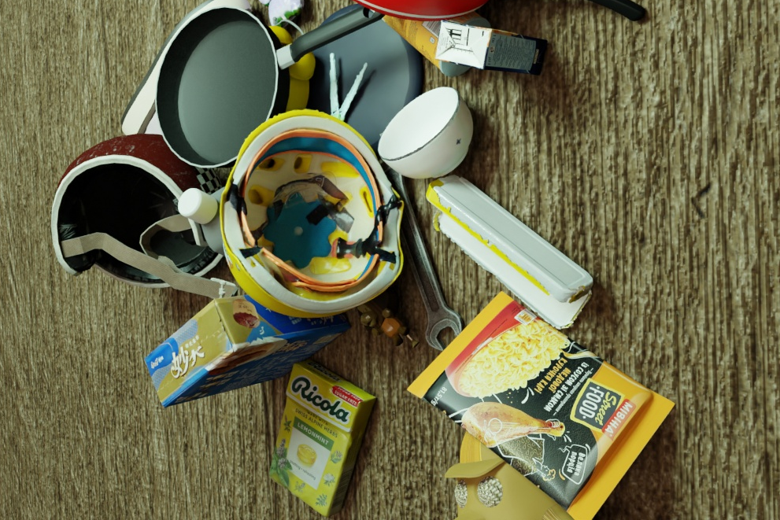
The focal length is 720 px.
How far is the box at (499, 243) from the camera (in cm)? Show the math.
Edge pixels: (426, 189), (582, 308)
True size ≈ 21.4 cm
Size in pixels = √((582 - 426)² + (308 - 189)²) = 196 px
Distance from the camera = focal length · true size / size in pixels = 720 · 21.4 / 196 = 78.6 cm
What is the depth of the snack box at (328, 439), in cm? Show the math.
Edge pixels: (336, 375), (297, 497)
True size ≈ 17.2 cm
Size in pixels = √((336 - 297)² + (497 - 375)²) = 128 px
Distance from the camera = focal length · true size / size in pixels = 720 · 17.2 / 128 = 96.8 cm
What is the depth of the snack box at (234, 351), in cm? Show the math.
Edge pixels: (146, 366), (344, 316)
True size ≈ 25.9 cm
Size in pixels = √((344 - 146)² + (366 - 316)²) = 204 px
Distance from the camera = focal length · true size / size in pixels = 720 · 25.9 / 204 = 91.4 cm
